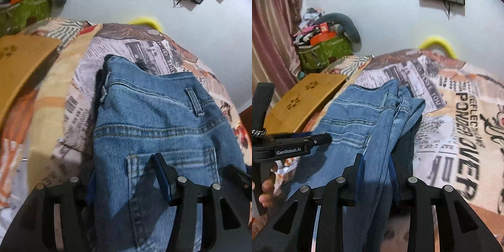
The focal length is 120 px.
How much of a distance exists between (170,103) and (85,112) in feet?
0.398

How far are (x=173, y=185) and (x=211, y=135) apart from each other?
0.101 meters

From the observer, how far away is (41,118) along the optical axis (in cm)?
14.7

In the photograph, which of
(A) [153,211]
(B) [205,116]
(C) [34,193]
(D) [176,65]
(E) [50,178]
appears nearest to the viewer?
(C) [34,193]

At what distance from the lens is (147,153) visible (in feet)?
0.368

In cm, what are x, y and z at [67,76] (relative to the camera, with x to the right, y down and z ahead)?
(-10.8, -9.1, 19.1)

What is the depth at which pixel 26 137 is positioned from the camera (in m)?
0.171

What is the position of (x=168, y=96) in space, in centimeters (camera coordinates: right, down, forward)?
(5.5, -3.9, 15.0)

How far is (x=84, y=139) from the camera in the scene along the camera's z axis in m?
0.158

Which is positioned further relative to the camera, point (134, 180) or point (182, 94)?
point (182, 94)

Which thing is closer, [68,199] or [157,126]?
[68,199]

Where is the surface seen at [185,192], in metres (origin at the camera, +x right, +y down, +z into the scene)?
(0.038, 0.042, 0.062)

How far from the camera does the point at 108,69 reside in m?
0.144

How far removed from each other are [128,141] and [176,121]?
6.3 cm

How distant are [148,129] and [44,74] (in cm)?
31.0

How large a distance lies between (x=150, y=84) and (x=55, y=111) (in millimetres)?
138

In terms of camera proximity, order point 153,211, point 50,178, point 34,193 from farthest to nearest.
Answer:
point 50,178, point 153,211, point 34,193

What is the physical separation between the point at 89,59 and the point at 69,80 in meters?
0.073

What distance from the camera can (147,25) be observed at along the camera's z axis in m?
0.813

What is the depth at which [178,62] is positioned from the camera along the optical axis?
332 millimetres

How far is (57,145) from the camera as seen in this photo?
5.42 inches

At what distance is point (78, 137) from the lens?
15.5 centimetres
